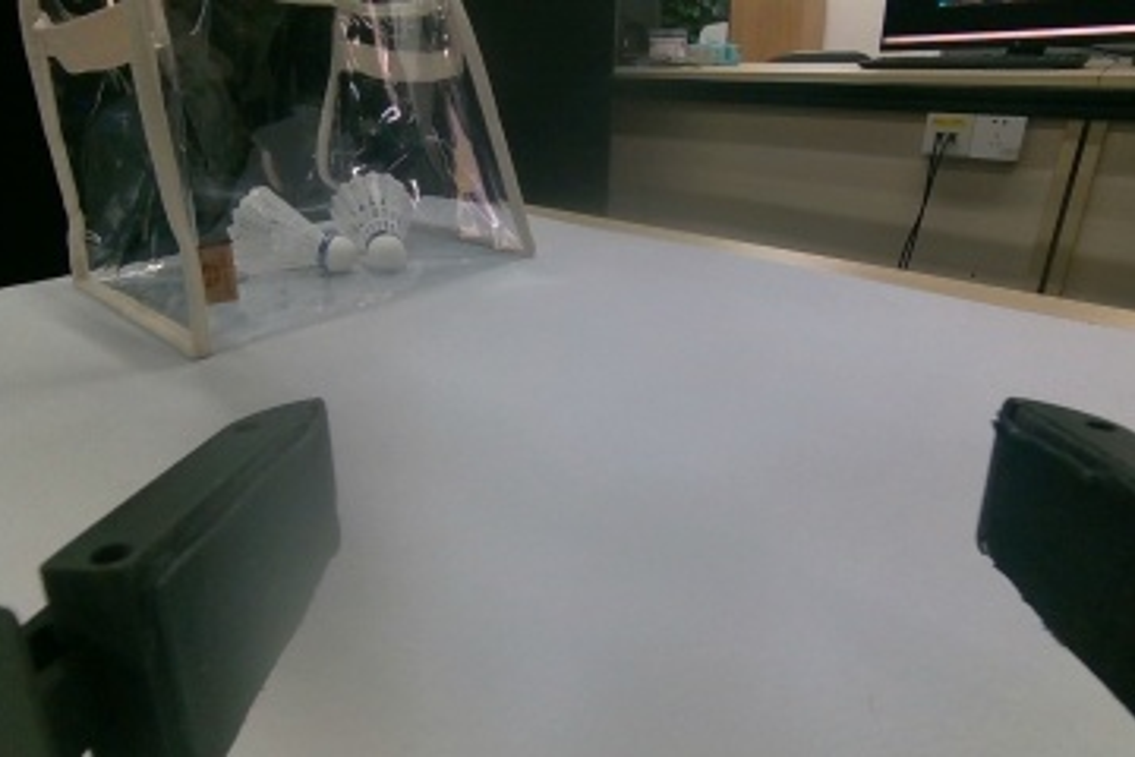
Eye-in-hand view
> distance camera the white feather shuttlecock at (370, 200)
Maybe 43.8 centimetres.
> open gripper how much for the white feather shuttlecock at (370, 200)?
That'd be about 4.7 centimetres.
